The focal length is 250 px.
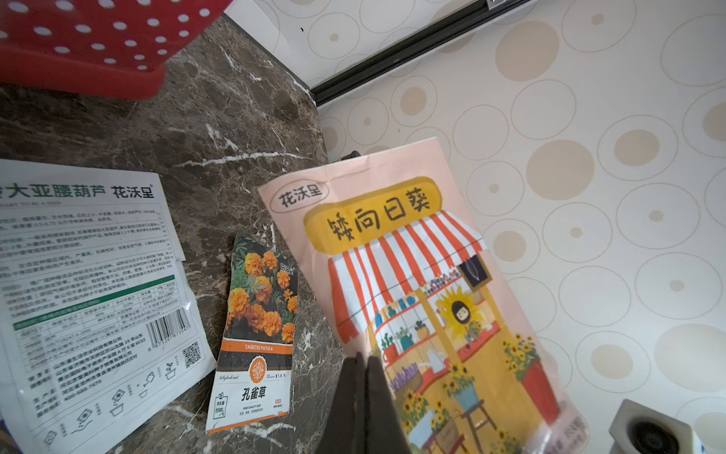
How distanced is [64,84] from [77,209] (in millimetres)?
76

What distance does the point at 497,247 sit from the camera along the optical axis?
1.695 feet

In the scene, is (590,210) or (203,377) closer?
(203,377)

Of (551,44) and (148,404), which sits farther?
(551,44)

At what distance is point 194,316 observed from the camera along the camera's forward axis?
22.4 cm

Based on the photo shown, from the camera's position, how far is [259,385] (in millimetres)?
267

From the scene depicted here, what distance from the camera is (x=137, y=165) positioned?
214mm

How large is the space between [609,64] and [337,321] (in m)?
0.643

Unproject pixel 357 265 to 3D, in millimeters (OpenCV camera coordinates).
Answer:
(-1, 16, 112)

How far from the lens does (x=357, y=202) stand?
0.402 ft

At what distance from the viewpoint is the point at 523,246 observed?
501 millimetres

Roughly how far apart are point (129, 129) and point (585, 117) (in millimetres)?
661

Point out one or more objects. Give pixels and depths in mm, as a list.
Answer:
- orange-flower packet (259, 326): 287 mm
- pink shop-drawing seed packet (411, 275): 122 mm
- white text-side packet (86, 282): 165 mm

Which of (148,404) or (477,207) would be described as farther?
(477,207)

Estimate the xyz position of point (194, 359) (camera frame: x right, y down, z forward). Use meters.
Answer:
(-0.139, 0.105, 0.215)

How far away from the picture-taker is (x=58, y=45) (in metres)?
0.144

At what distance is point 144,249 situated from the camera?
19.9cm

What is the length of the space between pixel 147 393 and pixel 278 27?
0.529 metres
